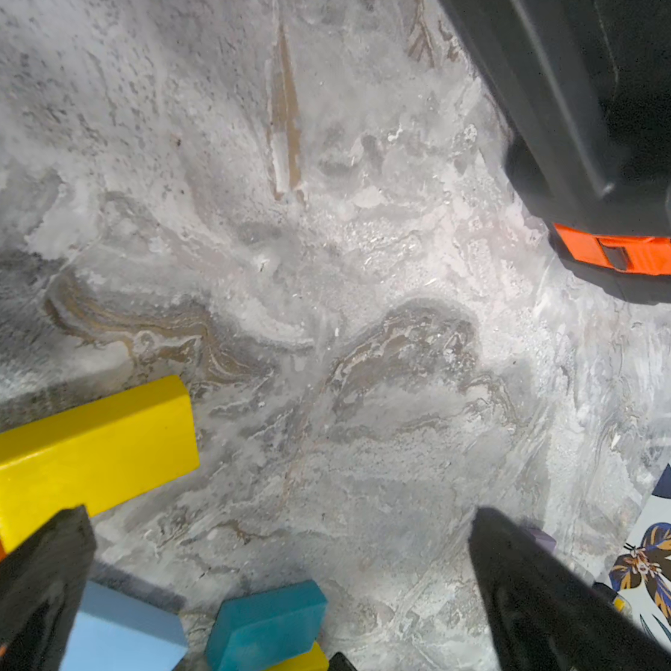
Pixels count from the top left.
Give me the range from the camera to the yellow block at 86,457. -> about 4.8 inches
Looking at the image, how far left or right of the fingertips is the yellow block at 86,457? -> left by 2.3 inches
